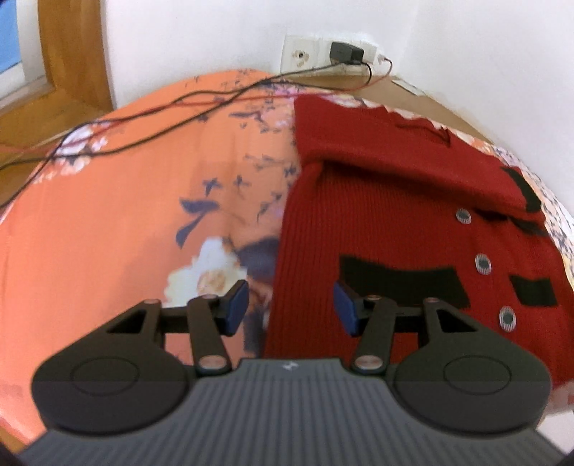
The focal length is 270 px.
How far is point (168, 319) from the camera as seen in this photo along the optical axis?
88 millimetres

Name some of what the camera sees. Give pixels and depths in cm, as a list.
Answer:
- red cardigan (376, 222): 24.4 cm

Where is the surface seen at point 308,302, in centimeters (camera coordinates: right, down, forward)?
(1.1, 5.7, 18.0)

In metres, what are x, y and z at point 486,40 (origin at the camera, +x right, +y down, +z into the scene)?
(0.485, -0.451, 0.413)

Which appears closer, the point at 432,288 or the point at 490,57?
the point at 432,288

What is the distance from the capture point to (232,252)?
0.204 m

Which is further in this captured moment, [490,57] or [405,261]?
[490,57]

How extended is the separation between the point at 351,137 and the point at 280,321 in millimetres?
241

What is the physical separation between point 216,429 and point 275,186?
0.244 metres

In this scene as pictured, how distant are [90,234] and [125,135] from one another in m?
0.156

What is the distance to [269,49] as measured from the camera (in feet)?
1.455

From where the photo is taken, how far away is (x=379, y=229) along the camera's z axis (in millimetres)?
239

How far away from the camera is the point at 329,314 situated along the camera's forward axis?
0.176 meters

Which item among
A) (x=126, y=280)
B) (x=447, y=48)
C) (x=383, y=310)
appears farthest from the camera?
(x=447, y=48)

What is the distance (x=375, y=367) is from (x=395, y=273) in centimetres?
16.5

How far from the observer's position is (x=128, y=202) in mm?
225

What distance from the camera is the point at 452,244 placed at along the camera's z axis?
244mm

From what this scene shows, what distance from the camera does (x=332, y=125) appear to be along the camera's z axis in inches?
12.87
